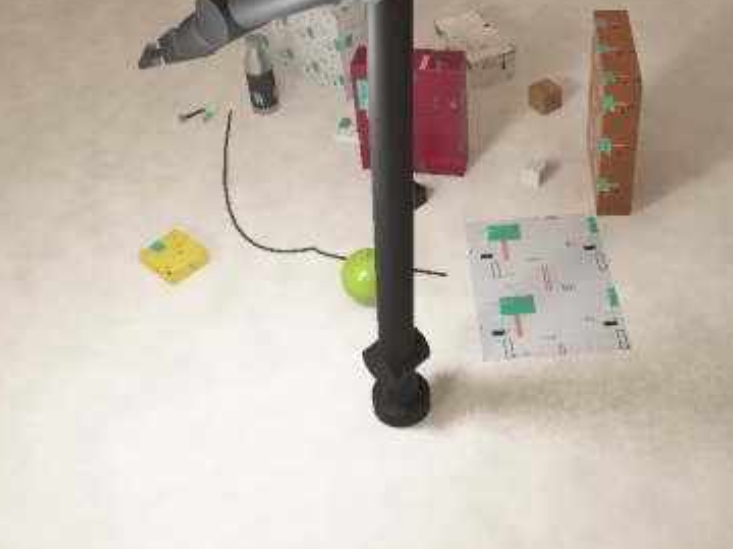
Operator: Distance from camera: which is greater, the bottle at (259,76) or the spot at pixel (398,232)?
Robot: the bottle at (259,76)
Operator: Distance, the box at (174,257) to the bottle at (259,76) (meters)?
Robot: about 0.43 meters
Operator: Which is closer to the camera if you compare the box at (174,257) and the spot at pixel (396,206)?
Robot: the spot at pixel (396,206)
Operator: Give the depth of the spot at pixel (516,312) relative to the camera. Give it in meters.
Robot: about 1.52 meters
Operator: Estimate the real-world distance between the spot at pixel (385,334) and the spot at pixel (560,247). Give it in meters.
Robot: about 0.45 meters
Operator: In this image, which is closer: the spot at pixel (385,334) or the spot at pixel (560,247)?
Robot: the spot at pixel (385,334)
Operator: Along the viewing direction, how far away is the spot at pixel (599,346) (meters)?
Robot: about 1.45 meters
Operator: does the spot at pixel (304,76) exceed 4 meters in distance from the camera
Robot: no
